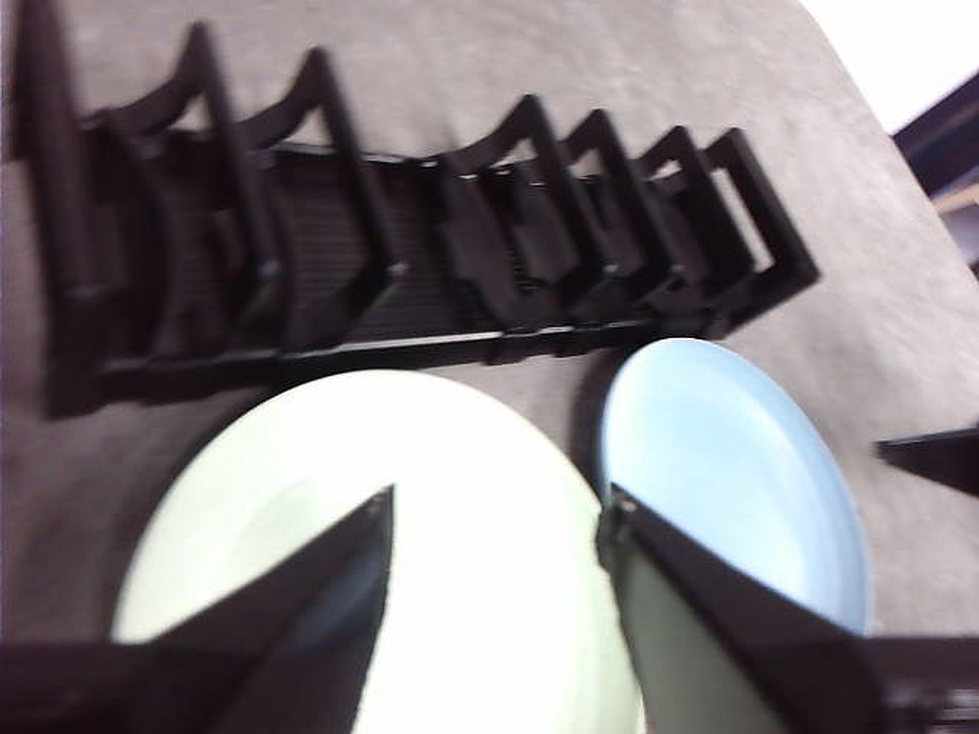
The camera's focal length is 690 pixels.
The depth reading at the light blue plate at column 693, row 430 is 42.0 cm.
